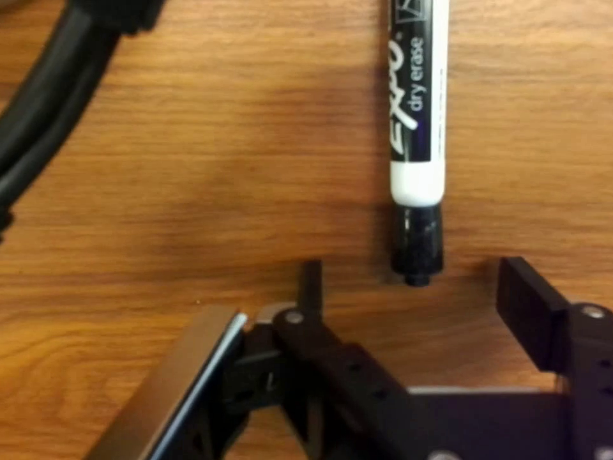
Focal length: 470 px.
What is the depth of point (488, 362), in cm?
19.6
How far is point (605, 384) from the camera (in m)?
0.086
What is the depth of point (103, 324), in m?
0.186
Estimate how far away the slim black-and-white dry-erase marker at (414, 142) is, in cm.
15.9
